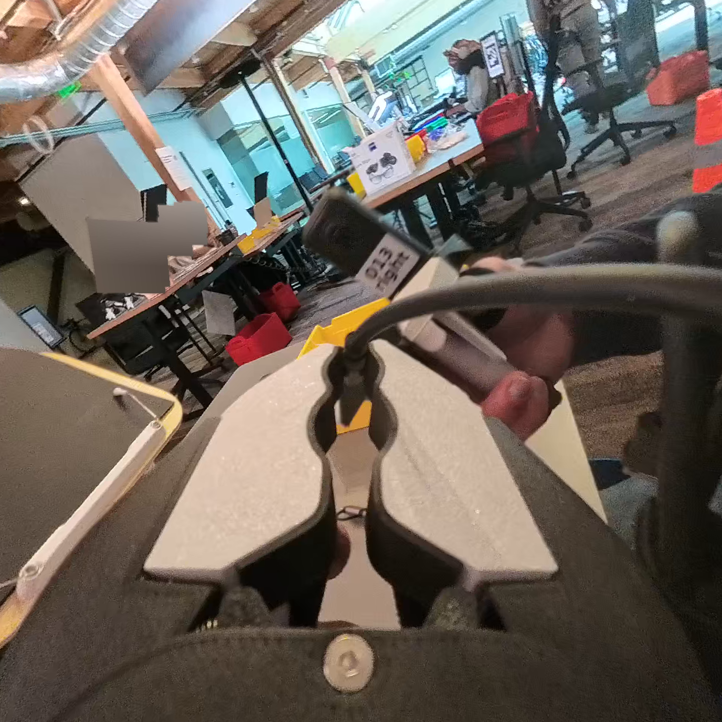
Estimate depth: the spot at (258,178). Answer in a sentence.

The camera sees the spot at (258,178) at a depth of 3.75 meters.

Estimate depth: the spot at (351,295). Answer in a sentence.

The camera sees the spot at (351,295) at a depth of 3.60 meters.

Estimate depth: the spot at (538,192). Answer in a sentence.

The camera sees the spot at (538,192) at a depth of 3.32 meters.

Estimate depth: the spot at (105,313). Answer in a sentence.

The camera sees the spot at (105,313) at a depth of 2.75 meters.

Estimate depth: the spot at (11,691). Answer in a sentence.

The camera sees the spot at (11,691) at a depth of 0.05 meters.

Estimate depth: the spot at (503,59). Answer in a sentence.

The camera sees the spot at (503,59) at a depth of 3.32 meters.

